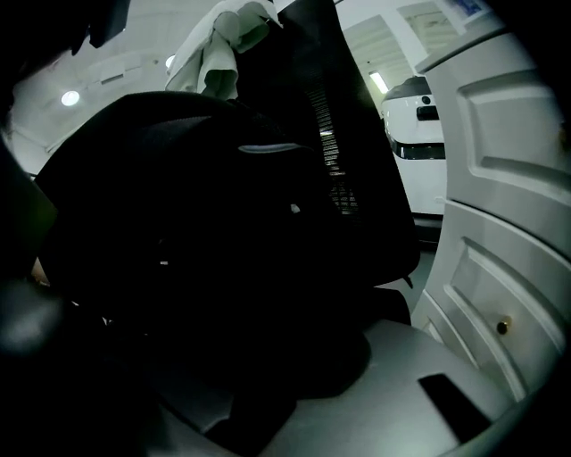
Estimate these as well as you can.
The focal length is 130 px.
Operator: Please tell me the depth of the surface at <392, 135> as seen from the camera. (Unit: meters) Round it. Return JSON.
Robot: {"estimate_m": 0.60}
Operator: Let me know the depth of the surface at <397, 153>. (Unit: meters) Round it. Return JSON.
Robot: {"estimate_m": 0.62}
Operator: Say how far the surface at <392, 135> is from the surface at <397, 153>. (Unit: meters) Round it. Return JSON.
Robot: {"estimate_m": 0.12}
